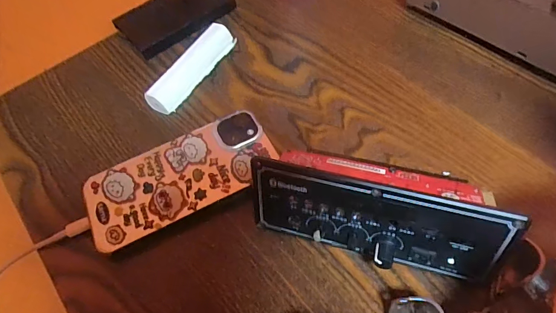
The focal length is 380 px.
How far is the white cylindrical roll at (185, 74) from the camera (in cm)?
34.3
